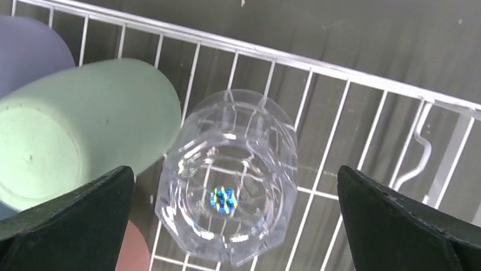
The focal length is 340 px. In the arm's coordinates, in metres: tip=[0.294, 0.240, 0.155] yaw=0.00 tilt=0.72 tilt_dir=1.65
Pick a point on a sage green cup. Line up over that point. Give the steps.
Sage green cup: pixel (90, 119)
Where the gripper would land: (236, 167)
Error right in the image ≈ -0.063 m
Error up in the image ≈ 0.023 m
Image right, in the arm's axes = (cos(yaw), sin(yaw)) = (cos(0.00), sin(0.00)) = (1.000, 0.000)
Image up, in the arm's axes = (-sin(yaw), cos(yaw)) = (0.000, 1.000)
Move = error right * image right + error up * image up = -0.063 * (1.000, 0.000) + 0.023 * (0.000, 1.000) = (-0.063, 0.023) m
Target = tip + move = (0.294, 0.240) + (-0.063, 0.023) = (0.231, 0.263) m
Distance to move = sqrt((-0.063)^2 + 0.023^2) = 0.067 m
Lined up before the move (within 0.02 m)? 0.067 >= 0.02, so no
